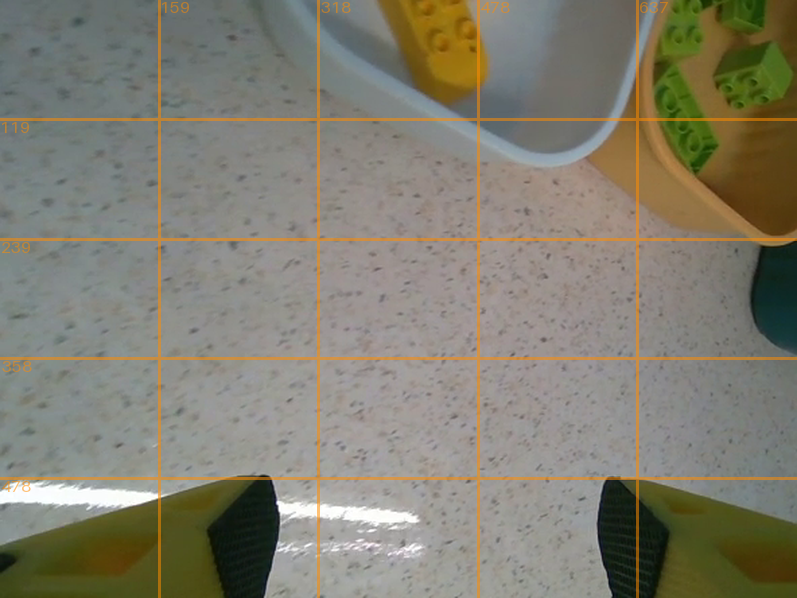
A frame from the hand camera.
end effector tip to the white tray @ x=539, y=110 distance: 24 cm
